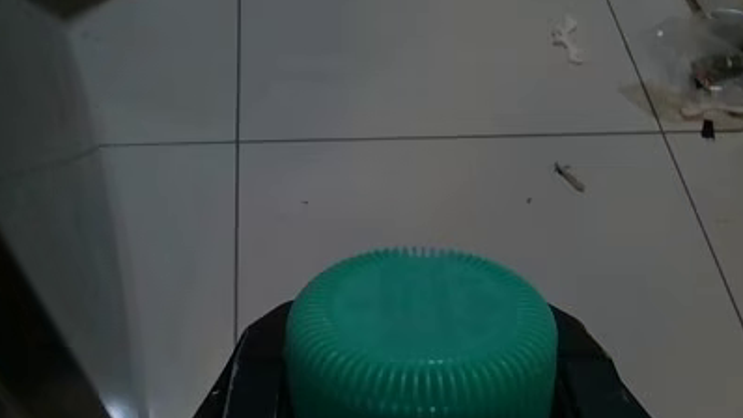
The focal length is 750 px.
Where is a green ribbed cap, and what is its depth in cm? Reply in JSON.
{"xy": [422, 351], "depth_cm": 6.6}
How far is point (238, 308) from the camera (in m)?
0.751
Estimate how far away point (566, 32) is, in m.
0.978
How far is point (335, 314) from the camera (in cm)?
7.1
